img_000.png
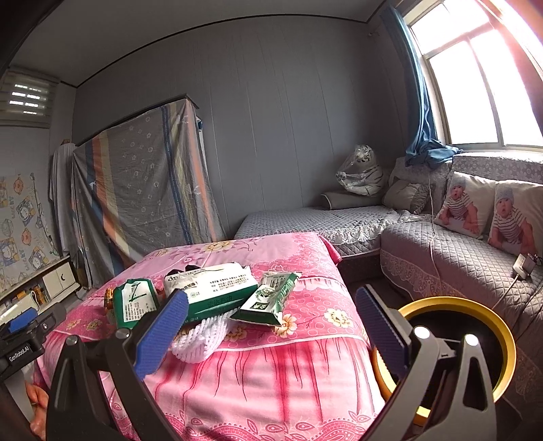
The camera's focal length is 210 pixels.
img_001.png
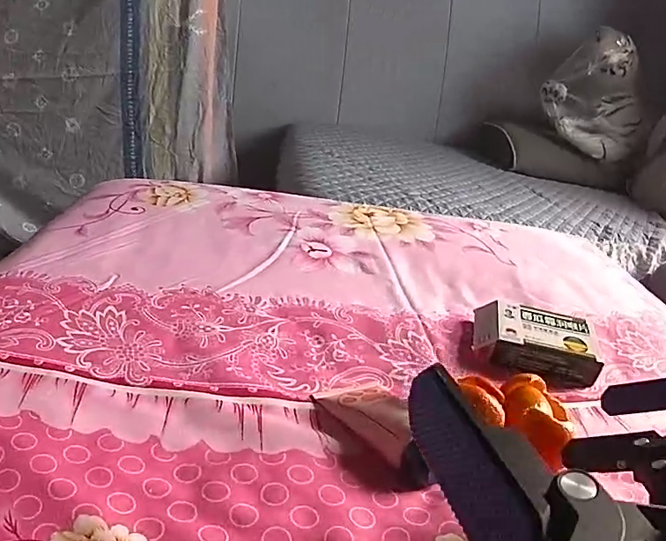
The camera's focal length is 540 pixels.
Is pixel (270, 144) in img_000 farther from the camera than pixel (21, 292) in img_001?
Yes
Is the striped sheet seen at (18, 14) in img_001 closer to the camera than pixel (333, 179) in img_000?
Yes
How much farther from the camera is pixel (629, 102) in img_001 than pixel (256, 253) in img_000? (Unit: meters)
1.23
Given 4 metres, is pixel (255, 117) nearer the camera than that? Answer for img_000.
Yes
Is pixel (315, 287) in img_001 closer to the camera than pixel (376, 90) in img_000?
Yes
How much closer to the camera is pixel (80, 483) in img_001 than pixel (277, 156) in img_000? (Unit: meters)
1.78
